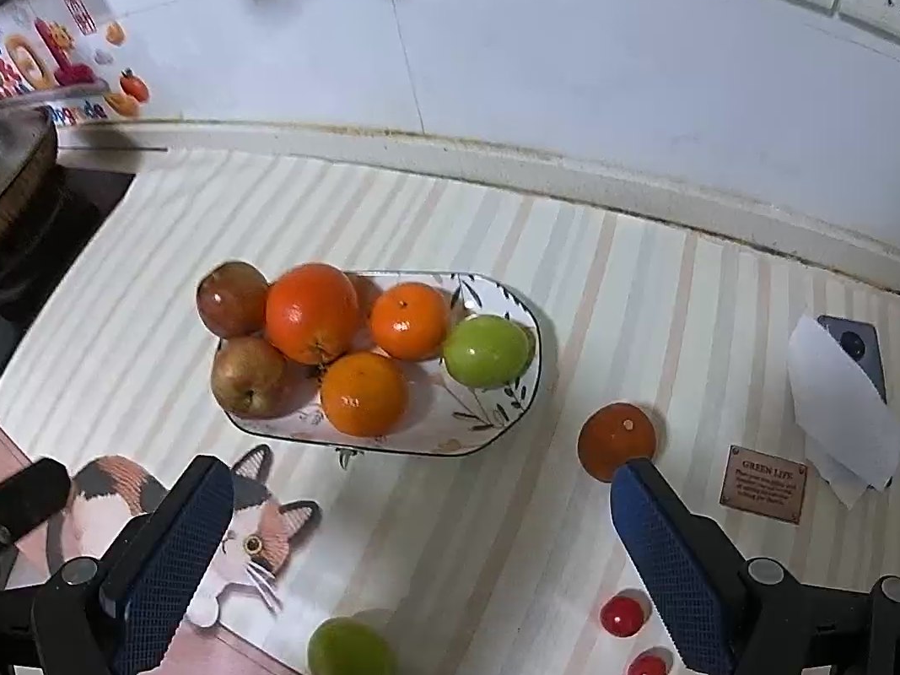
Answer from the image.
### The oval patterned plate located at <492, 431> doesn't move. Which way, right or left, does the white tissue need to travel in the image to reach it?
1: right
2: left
2

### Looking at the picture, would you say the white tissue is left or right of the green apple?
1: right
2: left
1

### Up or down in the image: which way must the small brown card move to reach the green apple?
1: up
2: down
1

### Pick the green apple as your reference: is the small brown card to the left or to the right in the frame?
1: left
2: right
2

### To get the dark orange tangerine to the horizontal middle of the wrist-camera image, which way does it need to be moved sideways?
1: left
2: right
1

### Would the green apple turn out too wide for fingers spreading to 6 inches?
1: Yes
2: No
2

